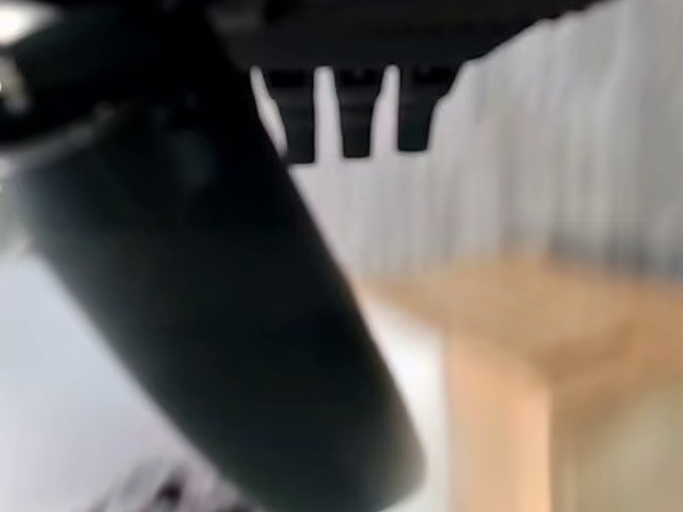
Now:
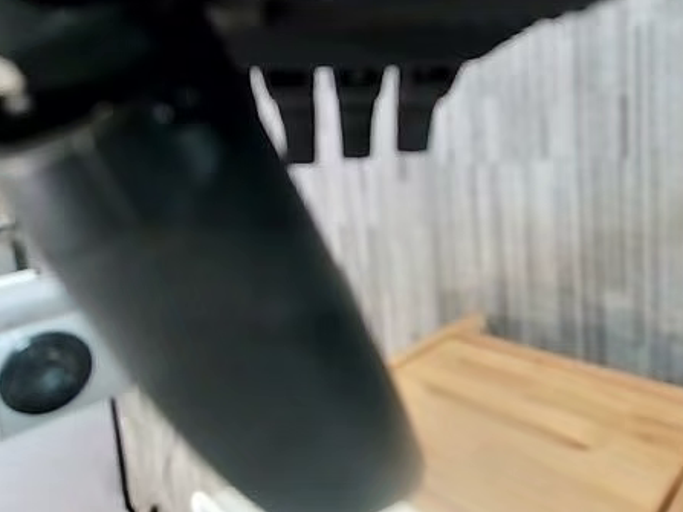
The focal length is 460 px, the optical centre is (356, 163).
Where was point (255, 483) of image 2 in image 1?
on the gripper
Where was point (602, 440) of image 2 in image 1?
[574, 314]
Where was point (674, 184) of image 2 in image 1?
out of view
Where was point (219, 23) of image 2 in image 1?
on the gripper
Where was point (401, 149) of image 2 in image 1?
on the gripper
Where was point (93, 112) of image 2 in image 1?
on the gripper
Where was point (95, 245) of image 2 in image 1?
on the gripper
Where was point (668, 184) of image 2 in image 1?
out of view
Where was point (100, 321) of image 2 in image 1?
on the gripper
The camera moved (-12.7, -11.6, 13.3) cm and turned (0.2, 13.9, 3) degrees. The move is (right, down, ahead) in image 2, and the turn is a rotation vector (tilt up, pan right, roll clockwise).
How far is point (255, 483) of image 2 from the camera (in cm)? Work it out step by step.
Same point in image 1: it moves with the camera, so can't triangulate
Depth: about 7.0 cm
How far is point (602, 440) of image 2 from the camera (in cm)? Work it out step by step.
Same point in image 1: (574, 314)
Lens distortion: small
Corrected for the turn = (574, 314) rotated by (-0.2, -13.9, -3) degrees = (456, 296)
Disparity in x = 456 - 602 = -146 px
Pixels from centre = 456 - 356 = 100 px
Depth = (focal length * move right - pixels from centre * move ahead) / disparity = (460 * (-12.7) - 100 * 13.3) / (-146) = (-5842 - 1330) / (-146) = -7172 / (-146) = 49.1 cm
